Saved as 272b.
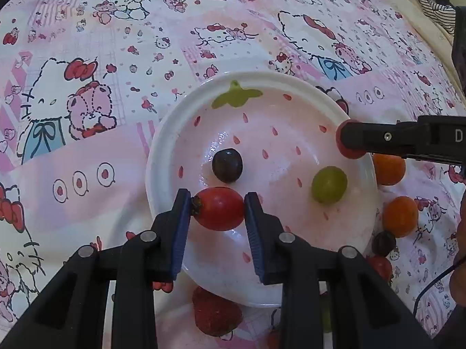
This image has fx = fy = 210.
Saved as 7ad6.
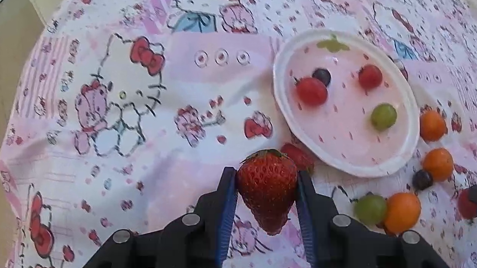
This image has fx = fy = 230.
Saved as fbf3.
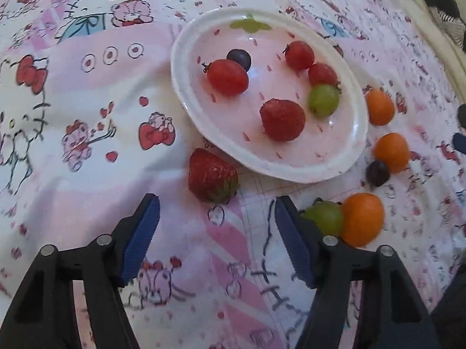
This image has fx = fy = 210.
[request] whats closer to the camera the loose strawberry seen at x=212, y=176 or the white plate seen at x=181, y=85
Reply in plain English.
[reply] That would be the loose strawberry.
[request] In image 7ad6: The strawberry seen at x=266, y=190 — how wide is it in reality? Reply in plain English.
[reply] Best guess: 31 millimetres.
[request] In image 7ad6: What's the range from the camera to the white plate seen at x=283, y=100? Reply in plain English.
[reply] 228 millimetres from the camera.
